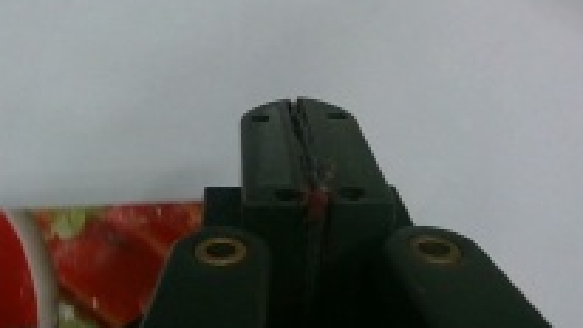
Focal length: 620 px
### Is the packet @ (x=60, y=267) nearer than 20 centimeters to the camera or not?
yes

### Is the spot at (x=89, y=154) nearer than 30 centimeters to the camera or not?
yes

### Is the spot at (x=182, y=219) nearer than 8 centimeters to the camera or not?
no

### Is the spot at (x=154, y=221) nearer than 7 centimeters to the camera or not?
no

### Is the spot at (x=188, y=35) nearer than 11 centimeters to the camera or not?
no

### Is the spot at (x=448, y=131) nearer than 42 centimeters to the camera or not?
yes

